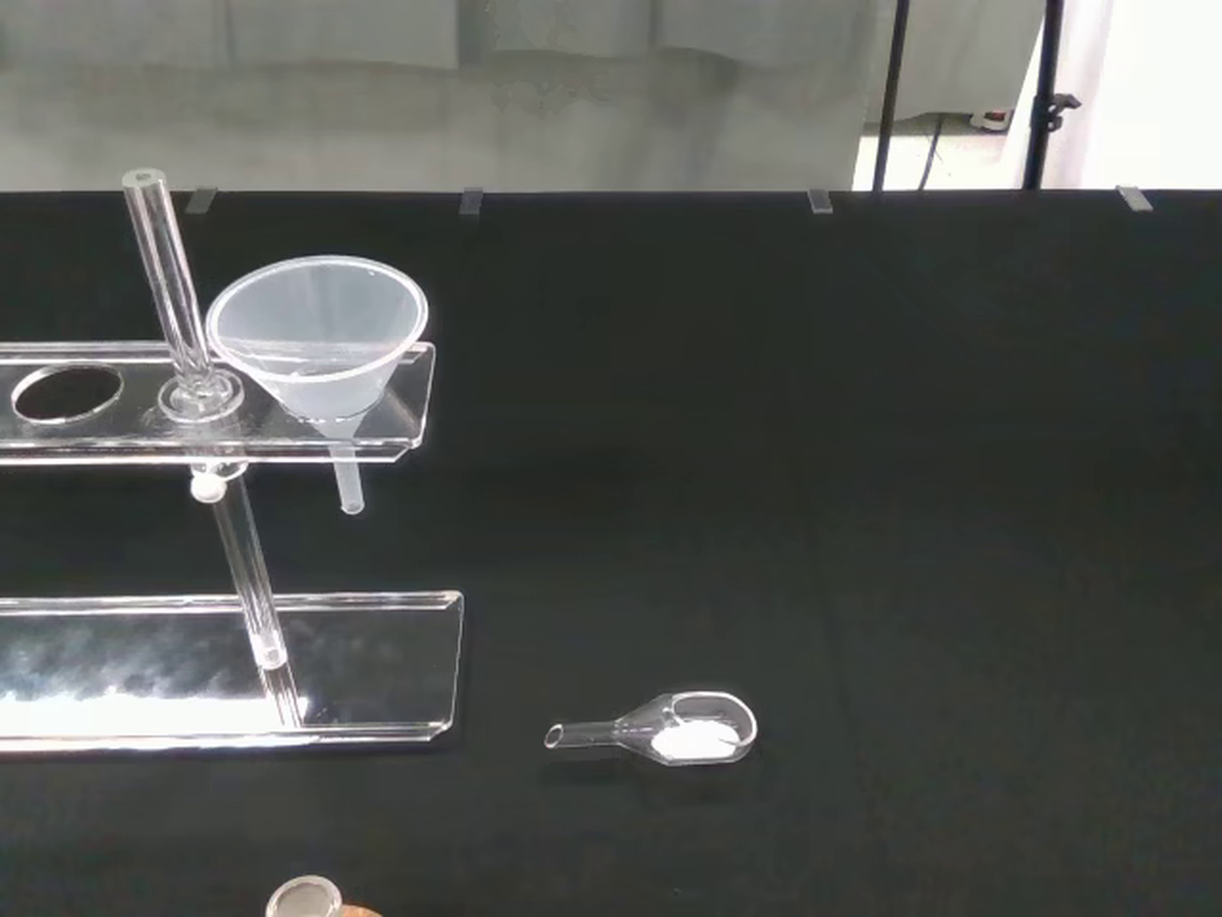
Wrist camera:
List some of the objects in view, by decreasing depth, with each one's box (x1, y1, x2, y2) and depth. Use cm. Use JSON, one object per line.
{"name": "black metal stand", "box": [1023, 0, 1081, 189], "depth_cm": 126.3}
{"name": "clear acrylic rack", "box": [0, 168, 464, 755], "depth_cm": 63.5}
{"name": "clear plastic scoop", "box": [544, 692, 758, 766], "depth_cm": 59.9}
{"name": "clear plastic funnel", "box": [206, 256, 428, 512], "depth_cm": 53.7}

